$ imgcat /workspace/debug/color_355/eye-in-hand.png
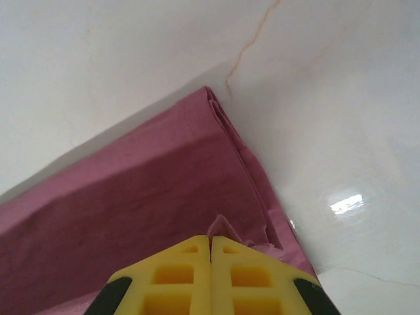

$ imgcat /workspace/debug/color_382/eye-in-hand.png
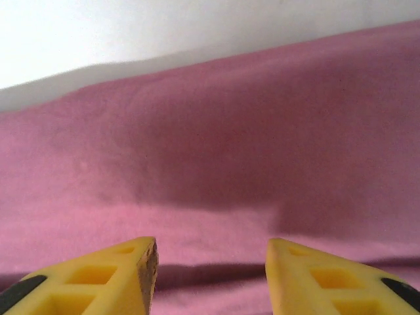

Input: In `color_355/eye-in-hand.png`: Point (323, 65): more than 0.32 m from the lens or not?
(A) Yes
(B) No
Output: B
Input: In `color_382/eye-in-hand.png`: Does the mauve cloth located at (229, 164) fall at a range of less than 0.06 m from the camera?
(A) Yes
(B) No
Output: B
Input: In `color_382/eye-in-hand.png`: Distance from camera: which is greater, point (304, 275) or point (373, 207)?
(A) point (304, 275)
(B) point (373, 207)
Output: B
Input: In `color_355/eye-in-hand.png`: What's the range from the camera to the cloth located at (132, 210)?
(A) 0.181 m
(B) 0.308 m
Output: A
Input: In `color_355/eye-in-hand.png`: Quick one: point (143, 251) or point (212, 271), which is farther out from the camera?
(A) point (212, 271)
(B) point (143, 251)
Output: B
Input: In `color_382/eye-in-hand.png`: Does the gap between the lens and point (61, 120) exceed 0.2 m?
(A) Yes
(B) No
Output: B
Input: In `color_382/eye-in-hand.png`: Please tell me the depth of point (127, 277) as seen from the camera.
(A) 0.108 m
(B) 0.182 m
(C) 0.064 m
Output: C
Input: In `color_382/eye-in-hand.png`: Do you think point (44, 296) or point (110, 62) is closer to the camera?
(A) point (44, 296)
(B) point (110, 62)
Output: A
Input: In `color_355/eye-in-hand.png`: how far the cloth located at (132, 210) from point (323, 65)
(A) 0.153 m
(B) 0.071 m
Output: A
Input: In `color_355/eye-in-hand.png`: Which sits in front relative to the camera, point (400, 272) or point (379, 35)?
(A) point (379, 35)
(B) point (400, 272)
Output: A
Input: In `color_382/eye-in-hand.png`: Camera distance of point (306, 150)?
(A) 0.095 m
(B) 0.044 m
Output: A
